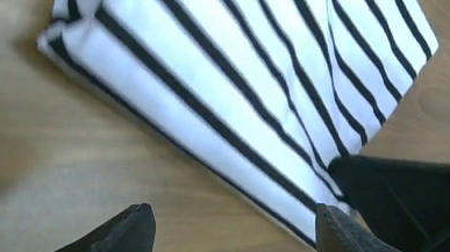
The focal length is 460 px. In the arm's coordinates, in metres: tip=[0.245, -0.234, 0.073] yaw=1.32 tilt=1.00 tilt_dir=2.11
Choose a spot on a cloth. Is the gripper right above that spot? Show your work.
Cloth: pixel (244, 12)
Going straight down, the gripper lands at: (127, 178)
Error right in the picture: about 0.053 m
Error up in the picture: about 0.067 m
Picture right, in the arm's axes = (cos(yaw), sin(yaw)) = (cos(1.32), sin(1.32)) = (0.248, 0.969)
Picture up, in the arm's axes = (-sin(yaw), cos(yaw)) = (-0.969, 0.248)
Move = error right * picture right + error up * picture up = 0.053 * (0.248, 0.969) + 0.067 * (-0.969, 0.248) = (-0.052, 0.068) m
Goal = tip + move = (0.245, -0.234) + (-0.052, 0.068) = (0.193, -0.166) m
Distance to move = sqrt((-0.052)^2 + 0.068^2) = 0.086 m
Lined up (within 0.02 m)? 0.086 >= 0.02, so no
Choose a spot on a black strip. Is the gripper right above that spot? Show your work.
Black strip: pixel (56, 44)
Going straight down, the gripper lands at: (127, 178)
Error right in the picture: about -0.030 m
Error up in the picture: about 0.054 m
Picture right, in the arm's axes = (cos(yaw), sin(yaw)) = (cos(1.32), sin(1.32)) = (0.248, 0.969)
Picture up, in the arm's axes = (-sin(yaw), cos(yaw)) = (-0.969, 0.248)
Move = error right * picture right + error up * picture up = -0.030 * (0.248, 0.969) + 0.054 * (-0.969, 0.248) = (-0.060, -0.016) m
Goal = tip + move = (0.245, -0.234) + (-0.060, -0.016) = (0.185, -0.250) m
Distance to move = sqrt((-0.060)^2 + (-0.016)^2) = 0.062 m
Lined up (within 0.02 m)? 0.062 >= 0.02, so no
